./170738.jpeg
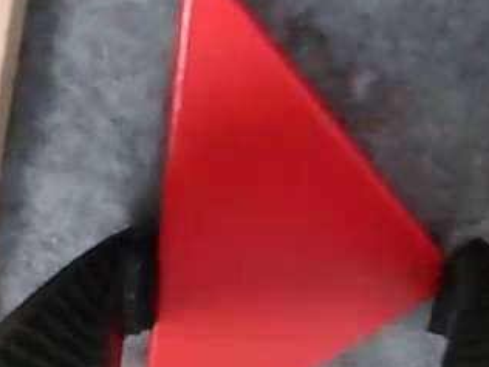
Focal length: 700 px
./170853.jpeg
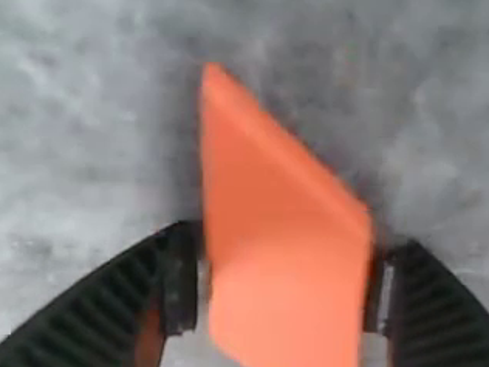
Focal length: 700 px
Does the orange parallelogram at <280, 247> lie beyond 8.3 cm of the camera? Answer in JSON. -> {"result": true}
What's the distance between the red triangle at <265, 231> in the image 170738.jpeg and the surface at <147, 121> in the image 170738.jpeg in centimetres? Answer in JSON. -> {"result_cm": 2.6}
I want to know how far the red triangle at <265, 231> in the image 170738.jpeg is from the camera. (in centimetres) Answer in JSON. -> {"result_cm": 11.2}
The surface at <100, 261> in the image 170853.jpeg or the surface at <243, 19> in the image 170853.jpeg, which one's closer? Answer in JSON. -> {"result": "surface at <243, 19> in the image 170853.jpeg"}
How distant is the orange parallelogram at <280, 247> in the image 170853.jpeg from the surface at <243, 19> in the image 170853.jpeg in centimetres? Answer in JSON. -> {"result_cm": 3.6}
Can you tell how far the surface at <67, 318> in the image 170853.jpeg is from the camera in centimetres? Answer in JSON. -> {"result_cm": 9.9}
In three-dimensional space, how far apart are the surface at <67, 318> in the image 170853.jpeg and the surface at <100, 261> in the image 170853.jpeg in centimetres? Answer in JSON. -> {"result_cm": 2.5}
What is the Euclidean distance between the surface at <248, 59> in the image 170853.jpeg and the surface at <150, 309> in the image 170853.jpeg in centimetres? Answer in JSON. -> {"result_cm": 4.0}
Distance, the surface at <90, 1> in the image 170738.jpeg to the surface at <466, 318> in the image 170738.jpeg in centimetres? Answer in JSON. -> {"result_cm": 7.2}
